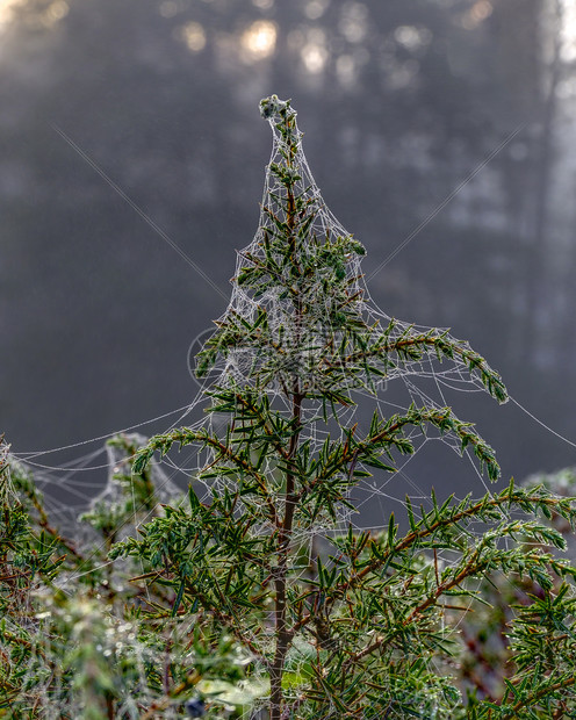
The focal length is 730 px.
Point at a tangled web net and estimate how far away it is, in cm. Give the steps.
Location: (325, 326)
Opposite edges: (263, 103), (405, 476)
Size in the image = sqrt((405 - 263)^2 + (476 - 103)^2) = 399 px
Real size ≈ 25.0 cm
Distance from the camera = focal length * real size / size in the image = 730 * 25.0 / 399 = 45.7 cm
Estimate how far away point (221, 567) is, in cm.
46.2
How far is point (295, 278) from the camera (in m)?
0.460
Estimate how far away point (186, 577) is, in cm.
44.3
